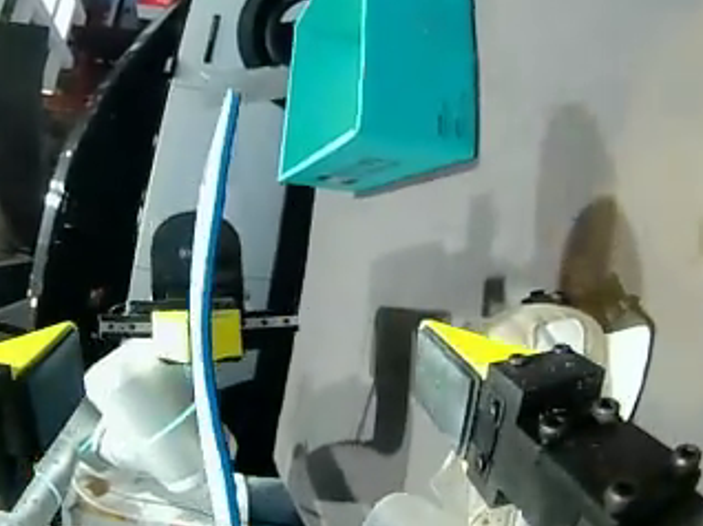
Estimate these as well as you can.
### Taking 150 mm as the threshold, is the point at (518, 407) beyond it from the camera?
no

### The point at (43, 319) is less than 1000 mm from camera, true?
no

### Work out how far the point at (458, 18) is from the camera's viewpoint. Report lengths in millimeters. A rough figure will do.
about 470 mm

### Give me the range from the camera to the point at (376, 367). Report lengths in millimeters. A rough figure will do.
about 650 mm

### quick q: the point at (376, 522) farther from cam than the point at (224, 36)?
no

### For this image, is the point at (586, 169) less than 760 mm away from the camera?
yes

